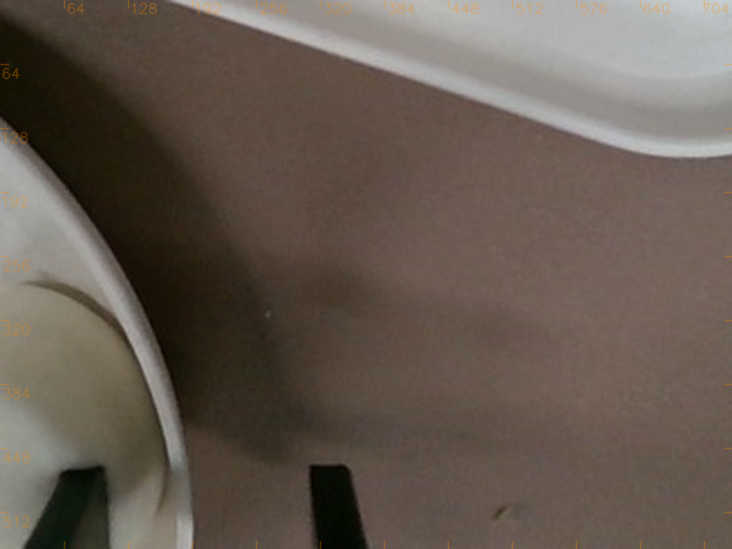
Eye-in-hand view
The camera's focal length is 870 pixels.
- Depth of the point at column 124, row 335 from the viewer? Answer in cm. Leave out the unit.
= 16.3
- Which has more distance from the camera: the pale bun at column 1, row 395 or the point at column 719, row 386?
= point at column 719, row 386
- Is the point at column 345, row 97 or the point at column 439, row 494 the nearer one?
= point at column 345, row 97
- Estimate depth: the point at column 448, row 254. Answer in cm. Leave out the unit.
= 16.4
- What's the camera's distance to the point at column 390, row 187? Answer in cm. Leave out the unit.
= 15.9
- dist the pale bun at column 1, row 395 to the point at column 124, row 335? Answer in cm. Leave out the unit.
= 2.6
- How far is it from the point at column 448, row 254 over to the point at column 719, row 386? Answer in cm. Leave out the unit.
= 5.5
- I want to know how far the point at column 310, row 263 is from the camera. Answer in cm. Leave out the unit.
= 16.8
